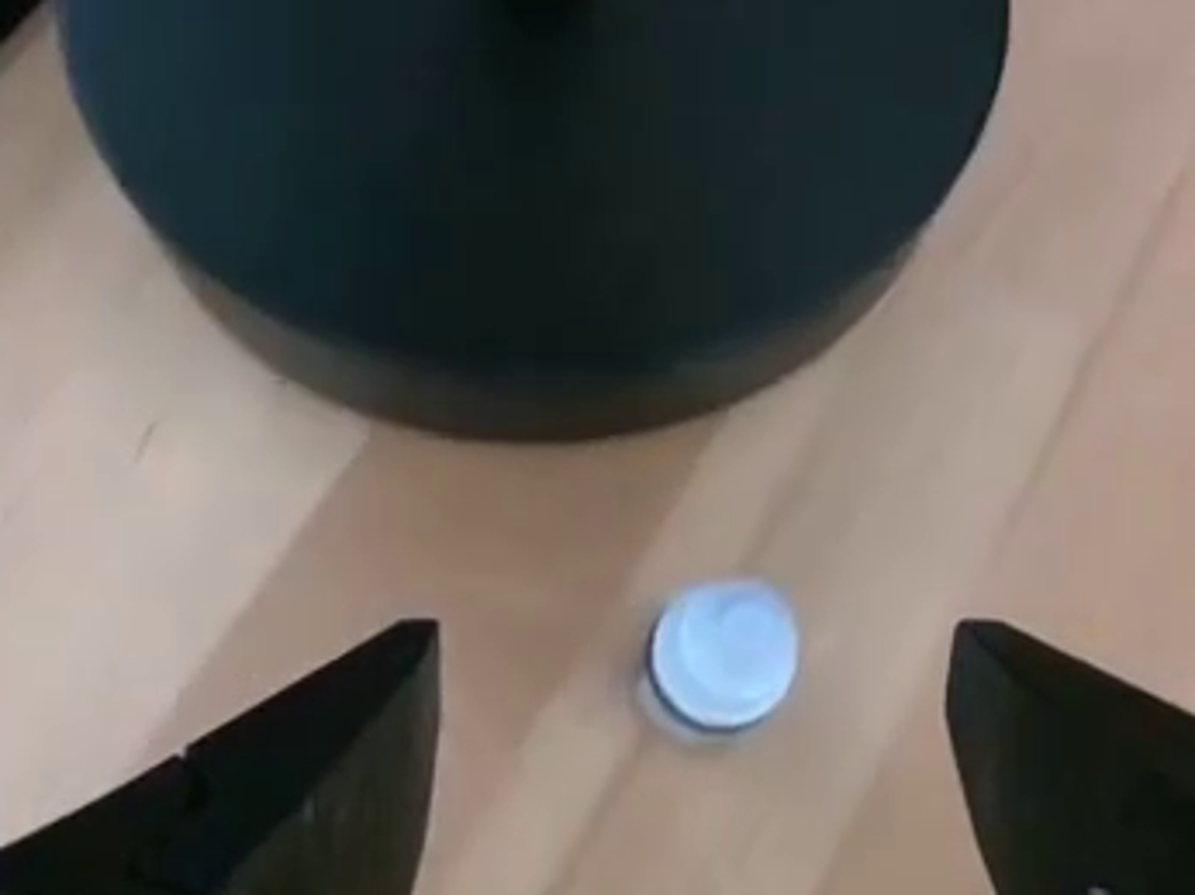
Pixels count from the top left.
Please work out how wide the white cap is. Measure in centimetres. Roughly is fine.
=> 2 cm
